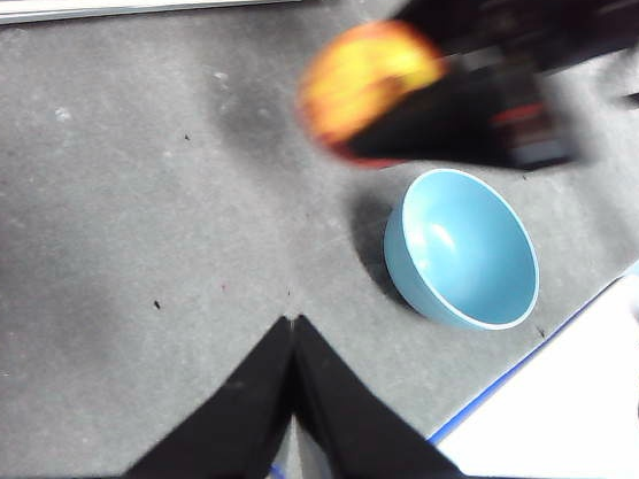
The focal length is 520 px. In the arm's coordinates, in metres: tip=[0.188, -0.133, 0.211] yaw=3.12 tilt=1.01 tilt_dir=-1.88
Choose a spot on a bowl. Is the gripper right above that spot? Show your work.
Bowl: pixel (463, 249)
Going straight down, the gripper lands at: (147, 454)
Error right in the image ≈ 0.228 m
Error up in the image ≈ 0.161 m
Image right, in the arm's axes = (cos(yaw), sin(yaw)) = (cos(3.12), sin(3.12)) = (-1.000, 0.022)
Image up, in the arm's axes = (-sin(yaw), cos(yaw)) = (-0.022, -1.000)
Move = error right × image right + error up × image up = 0.228 × (-1.000, 0.022) + 0.161 × (-0.022, -1.000) = (-0.232, -0.156) m
Target = tip + move = (0.188, -0.133) + (-0.232, -0.156) = (-0.044, -0.289) m
Length of the move = √((-0.232)² + (-0.156)²) = 0.280 m
Lined up (within 0.02 m)? 0.280 ≥ 0.02, so no
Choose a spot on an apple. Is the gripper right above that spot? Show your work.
Apple: pixel (371, 89)
Going straight down, the gripper lands at: (147, 454)
Error right in the image ≈ 0.049 m
Error up in the image ≈ 0.128 m
Image right, in the arm's axes = (cos(yaw), sin(yaw)) = (cos(3.12), sin(3.12)) = (-1.000, 0.022)
Image up, in the arm's axes = (-sin(yaw), cos(yaw)) = (-0.022, -1.000)
Move = error right × image right + error up × image up = 0.049 × (-1.000, 0.022) + 0.128 × (-0.022, -1.000) = (-0.052, -0.127) m
Target = tip + move = (0.188, -0.133) + (-0.052, -0.127) = (0.136, -0.260) m
Length of the move = √((-0.052)² + (-0.127)²) = 0.137 m
Lined up (within 0.02 m)? 0.137 ≥ 0.02, so no
